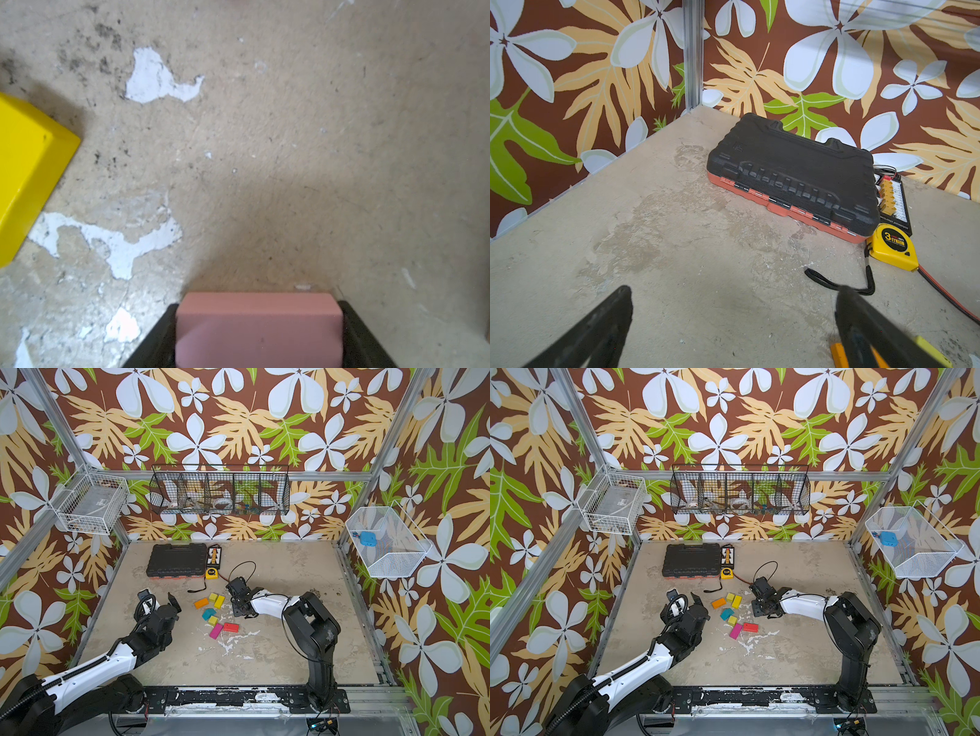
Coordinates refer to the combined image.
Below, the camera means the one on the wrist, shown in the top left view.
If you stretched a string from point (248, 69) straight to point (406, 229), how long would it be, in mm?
90 millimeters
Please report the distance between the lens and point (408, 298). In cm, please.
9.6 centimeters
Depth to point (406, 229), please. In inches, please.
3.8 inches
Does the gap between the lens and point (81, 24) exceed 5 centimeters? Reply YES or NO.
YES
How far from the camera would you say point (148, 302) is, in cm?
10.0 centimeters
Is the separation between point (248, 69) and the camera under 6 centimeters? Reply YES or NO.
NO
